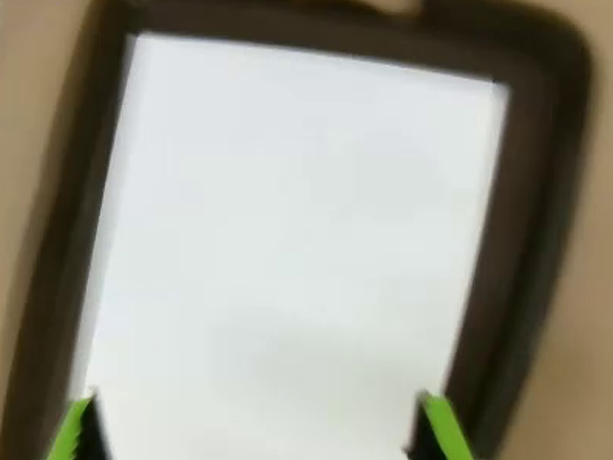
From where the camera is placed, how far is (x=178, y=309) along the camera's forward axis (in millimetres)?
314

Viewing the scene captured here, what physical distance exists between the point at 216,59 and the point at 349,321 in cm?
16.7

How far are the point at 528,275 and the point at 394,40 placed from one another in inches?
5.62

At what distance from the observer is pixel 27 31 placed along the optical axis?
1.148 feet

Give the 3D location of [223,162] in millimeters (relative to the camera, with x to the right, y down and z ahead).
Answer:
(-47, -38, 310)

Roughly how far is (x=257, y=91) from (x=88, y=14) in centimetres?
11.7

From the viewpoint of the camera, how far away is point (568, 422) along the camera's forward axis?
271 mm

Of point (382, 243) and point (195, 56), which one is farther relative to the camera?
point (195, 56)

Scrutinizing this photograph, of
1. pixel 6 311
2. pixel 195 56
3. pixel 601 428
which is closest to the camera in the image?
pixel 601 428

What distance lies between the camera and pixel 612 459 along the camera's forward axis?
26.4cm

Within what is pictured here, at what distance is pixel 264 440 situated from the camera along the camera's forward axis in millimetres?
301

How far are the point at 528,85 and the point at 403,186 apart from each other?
0.289 feet

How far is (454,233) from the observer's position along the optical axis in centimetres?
28.3

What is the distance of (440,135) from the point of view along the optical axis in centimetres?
28.5

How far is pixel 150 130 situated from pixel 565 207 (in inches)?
9.28

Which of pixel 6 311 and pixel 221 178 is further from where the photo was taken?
pixel 6 311

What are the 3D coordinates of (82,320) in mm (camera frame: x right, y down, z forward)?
(-140, 57, 327)

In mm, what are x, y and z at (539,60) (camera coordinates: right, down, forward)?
(126, -90, 272)

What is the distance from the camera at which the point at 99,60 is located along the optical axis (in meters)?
0.312

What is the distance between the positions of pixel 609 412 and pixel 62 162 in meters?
0.347

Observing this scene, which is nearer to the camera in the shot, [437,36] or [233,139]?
[437,36]

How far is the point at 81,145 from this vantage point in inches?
12.46

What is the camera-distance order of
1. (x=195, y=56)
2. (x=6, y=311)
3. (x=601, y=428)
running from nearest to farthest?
(x=601, y=428), (x=195, y=56), (x=6, y=311)
